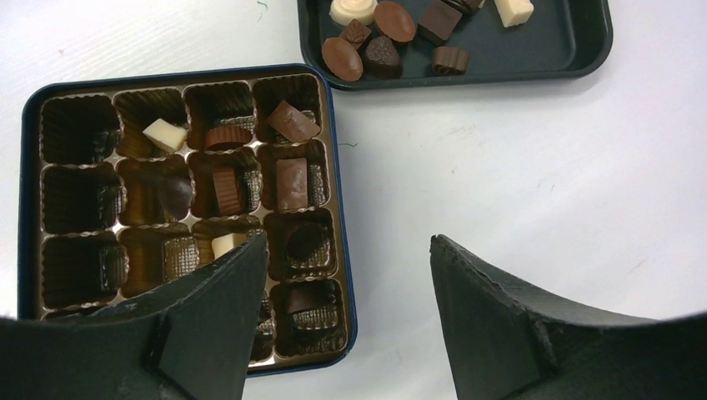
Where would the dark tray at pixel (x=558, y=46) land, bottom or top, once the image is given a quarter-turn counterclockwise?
top
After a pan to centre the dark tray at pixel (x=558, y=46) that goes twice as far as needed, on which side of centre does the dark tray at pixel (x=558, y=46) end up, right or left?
left
